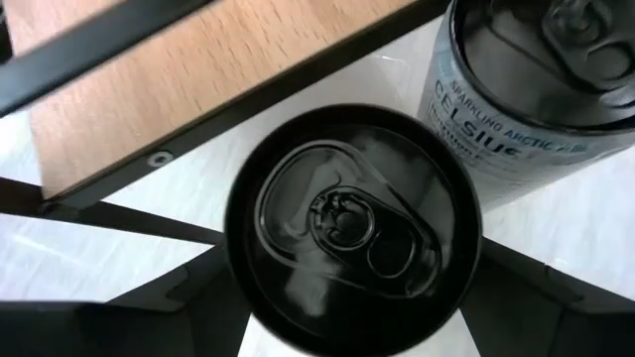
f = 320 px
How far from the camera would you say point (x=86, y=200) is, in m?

0.099 m

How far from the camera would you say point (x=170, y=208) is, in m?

0.252 m

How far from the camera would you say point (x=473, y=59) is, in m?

0.074 m

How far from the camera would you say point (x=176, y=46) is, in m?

0.101 m

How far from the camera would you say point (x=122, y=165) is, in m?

0.094 m

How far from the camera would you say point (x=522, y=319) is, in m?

0.068 m

